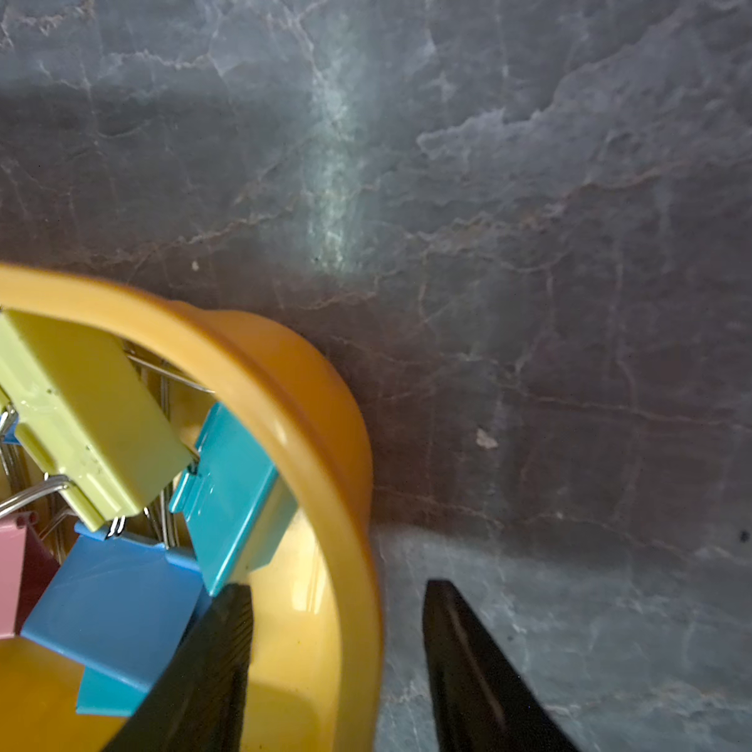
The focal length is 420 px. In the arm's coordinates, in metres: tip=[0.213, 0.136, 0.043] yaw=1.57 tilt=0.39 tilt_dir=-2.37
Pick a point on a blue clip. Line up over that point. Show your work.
Blue clip: at (111, 615)
Going straight down, the gripper lands at: (366, 527)
Offset right in the picture ≈ -0.066 m
Offset up in the picture ≈ -0.018 m
Picture right, in the arm's axes = (cos(yaw), sin(yaw)) = (cos(1.57), sin(1.57)) = (0.001, 1.000)
Picture up, in the arm's axes = (-sin(yaw), cos(yaw)) = (-1.000, 0.001)
Move = offset right × picture right + offset up × picture up = -0.066 × (0.001, 1.000) + (-0.018) × (-1.000, 0.001) = (0.018, -0.066) m
New position = tip + move = (0.213, 0.136) + (0.018, -0.066) = (0.231, 0.070) m
Length of the move = √(0.018² + (-0.066)²) = 0.068 m
Lined up to begin with (within 0.02 m)? 0.068 ≥ 0.02, so no
